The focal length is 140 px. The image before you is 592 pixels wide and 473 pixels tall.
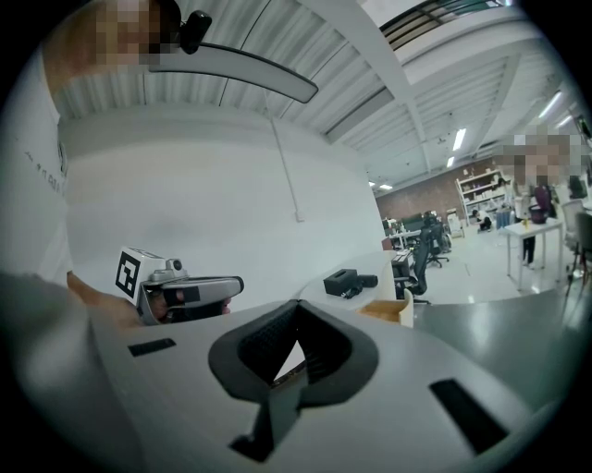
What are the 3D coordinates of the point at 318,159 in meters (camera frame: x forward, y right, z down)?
(1.605, 0.265, -0.967)

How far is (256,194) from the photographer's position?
103.7cm

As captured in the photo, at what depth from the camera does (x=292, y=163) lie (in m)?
1.331

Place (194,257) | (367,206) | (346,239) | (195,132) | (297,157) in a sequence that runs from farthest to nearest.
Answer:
(367,206), (346,239), (297,157), (195,132), (194,257)

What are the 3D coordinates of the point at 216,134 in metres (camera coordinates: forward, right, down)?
(0.911, -0.672, -0.851)

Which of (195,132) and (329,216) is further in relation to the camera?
(329,216)

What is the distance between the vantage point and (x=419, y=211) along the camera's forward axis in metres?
4.442

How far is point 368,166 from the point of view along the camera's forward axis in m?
3.370

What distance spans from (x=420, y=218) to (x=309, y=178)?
3701 millimetres

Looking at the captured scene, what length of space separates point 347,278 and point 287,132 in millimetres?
1625

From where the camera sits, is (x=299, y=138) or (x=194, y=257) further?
(x=299, y=138)

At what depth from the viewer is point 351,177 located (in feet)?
6.602

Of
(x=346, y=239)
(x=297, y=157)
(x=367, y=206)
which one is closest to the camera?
(x=297, y=157)

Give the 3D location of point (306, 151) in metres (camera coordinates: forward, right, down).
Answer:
(1.503, 0.108, -1.017)

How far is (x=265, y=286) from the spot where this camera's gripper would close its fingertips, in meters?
0.907

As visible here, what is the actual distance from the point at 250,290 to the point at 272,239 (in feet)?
1.313

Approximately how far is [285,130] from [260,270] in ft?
5.017

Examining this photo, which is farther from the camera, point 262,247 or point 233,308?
point 262,247

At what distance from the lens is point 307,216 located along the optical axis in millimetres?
1303

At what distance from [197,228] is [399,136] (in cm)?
354.3

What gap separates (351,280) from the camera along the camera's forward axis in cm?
81.0

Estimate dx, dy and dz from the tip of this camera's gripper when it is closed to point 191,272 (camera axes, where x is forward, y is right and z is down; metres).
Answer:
(0.574, -0.605, 0.155)

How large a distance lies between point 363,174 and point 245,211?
2357 millimetres

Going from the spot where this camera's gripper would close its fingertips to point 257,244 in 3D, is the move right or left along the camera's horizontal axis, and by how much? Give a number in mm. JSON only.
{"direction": "left", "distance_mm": 277}

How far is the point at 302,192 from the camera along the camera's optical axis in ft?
4.328

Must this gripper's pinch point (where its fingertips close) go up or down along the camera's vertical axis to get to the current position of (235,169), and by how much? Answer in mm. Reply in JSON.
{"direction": "up", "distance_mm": 571}

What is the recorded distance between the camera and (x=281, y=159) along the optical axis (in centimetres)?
125.5
